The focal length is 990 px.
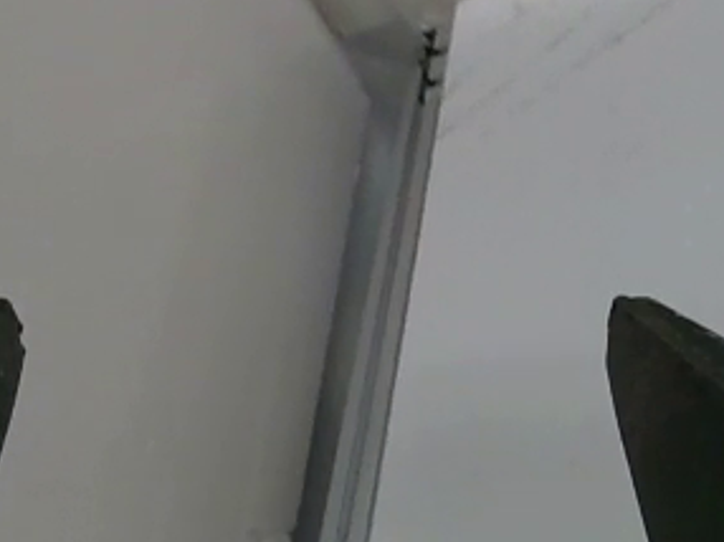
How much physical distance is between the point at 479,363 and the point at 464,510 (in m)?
0.077

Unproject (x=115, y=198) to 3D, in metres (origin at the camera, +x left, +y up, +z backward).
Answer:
(0.125, 0.037, -0.499)

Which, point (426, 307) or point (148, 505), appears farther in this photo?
point (426, 307)

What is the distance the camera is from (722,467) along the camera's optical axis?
10.7cm

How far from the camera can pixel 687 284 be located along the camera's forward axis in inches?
18.64

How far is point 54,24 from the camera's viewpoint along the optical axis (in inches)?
18.83

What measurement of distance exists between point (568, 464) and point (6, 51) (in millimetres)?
320

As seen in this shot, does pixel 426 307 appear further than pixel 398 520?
Yes

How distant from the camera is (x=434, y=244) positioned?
1.886 ft

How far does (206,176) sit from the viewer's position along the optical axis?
1.867ft

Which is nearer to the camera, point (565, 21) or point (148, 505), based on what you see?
point (148, 505)

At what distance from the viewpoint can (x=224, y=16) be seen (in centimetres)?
61.0

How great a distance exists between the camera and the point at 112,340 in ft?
1.585

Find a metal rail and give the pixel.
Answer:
(350, 429)

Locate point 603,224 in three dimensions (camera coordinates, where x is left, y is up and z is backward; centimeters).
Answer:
(-12.6, 2.5, -51.8)

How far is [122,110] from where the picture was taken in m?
0.515

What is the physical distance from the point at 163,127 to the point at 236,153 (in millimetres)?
67

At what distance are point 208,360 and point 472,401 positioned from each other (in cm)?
14.7
